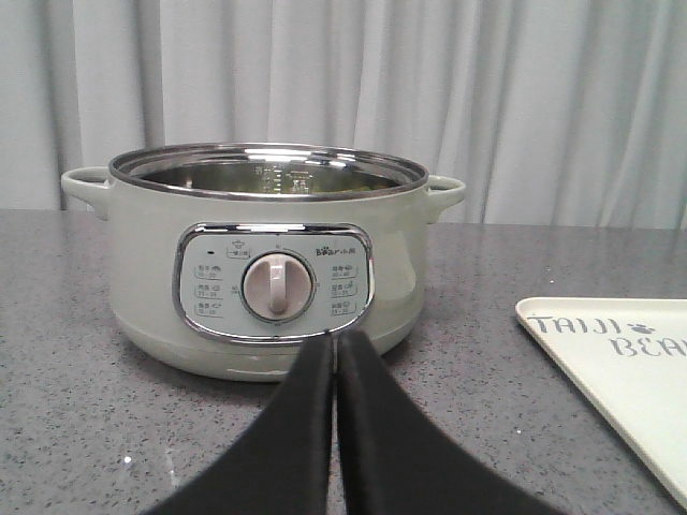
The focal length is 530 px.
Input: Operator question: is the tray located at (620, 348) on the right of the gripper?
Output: yes
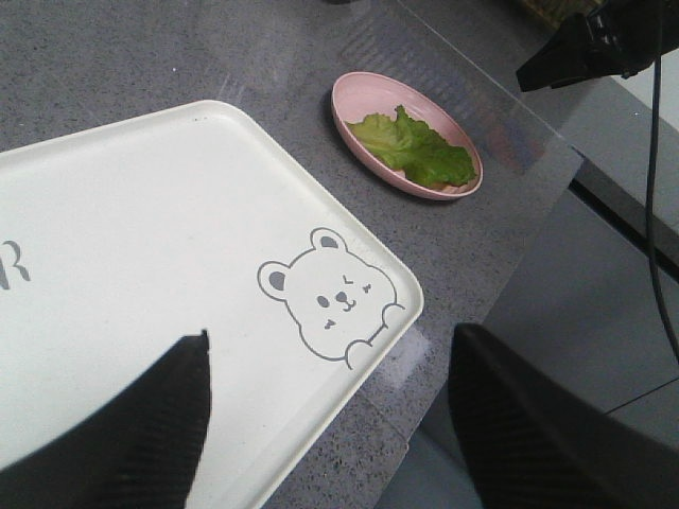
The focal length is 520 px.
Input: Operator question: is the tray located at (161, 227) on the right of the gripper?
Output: no
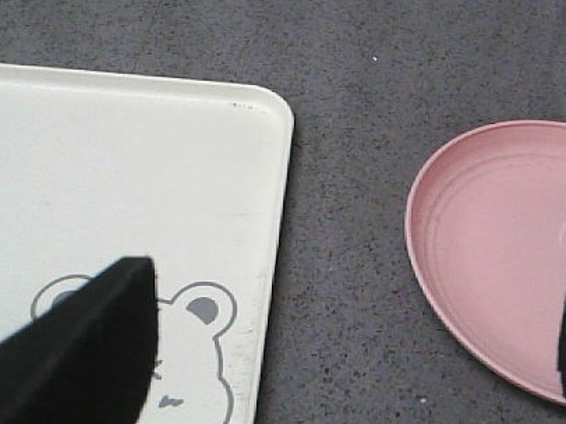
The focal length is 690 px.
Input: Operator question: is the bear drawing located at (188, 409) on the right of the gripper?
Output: no
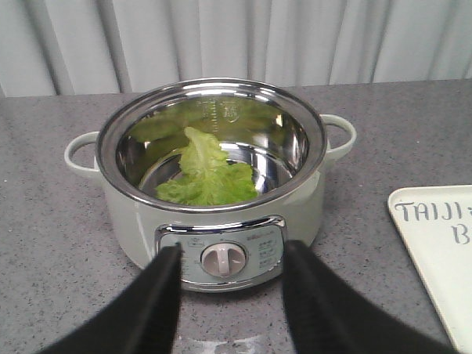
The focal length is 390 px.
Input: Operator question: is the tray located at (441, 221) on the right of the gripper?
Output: yes
